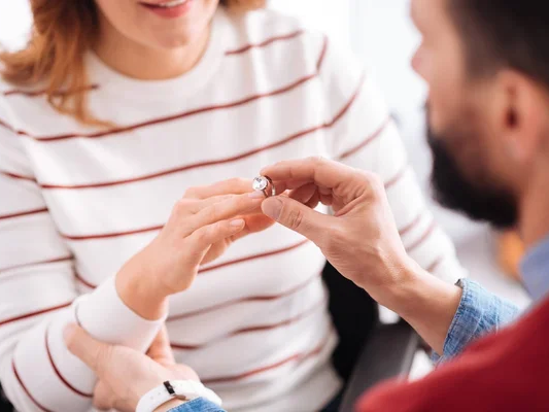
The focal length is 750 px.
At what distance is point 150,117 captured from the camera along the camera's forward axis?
1.06 m

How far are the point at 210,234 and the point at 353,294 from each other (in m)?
0.40

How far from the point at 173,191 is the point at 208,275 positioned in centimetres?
13

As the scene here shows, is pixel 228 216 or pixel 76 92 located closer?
pixel 228 216

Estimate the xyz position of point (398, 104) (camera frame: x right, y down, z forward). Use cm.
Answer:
(40, -33, 242)

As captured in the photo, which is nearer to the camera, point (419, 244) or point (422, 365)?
point (419, 244)

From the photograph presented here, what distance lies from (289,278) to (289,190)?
0.21 metres

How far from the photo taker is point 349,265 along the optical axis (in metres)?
0.83

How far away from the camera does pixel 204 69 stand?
109 cm

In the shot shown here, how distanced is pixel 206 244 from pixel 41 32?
0.44 m

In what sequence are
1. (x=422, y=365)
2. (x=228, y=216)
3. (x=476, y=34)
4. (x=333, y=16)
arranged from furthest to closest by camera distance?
(x=333, y=16), (x=422, y=365), (x=228, y=216), (x=476, y=34)

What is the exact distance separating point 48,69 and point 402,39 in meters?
1.54

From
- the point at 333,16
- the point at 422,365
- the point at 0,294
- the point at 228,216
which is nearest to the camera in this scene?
the point at 228,216

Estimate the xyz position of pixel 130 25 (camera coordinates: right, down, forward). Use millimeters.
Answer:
(-188, -236, 971)

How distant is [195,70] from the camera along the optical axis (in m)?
1.09

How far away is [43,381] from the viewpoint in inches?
37.8

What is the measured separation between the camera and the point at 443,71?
601 mm

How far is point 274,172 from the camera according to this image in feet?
2.77

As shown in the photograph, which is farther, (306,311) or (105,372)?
(306,311)

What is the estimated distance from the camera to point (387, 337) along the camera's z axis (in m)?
1.09

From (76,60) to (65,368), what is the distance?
42cm

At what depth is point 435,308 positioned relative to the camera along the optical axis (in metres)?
0.85

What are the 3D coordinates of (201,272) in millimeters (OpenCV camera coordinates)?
(-101, 92, 1028)
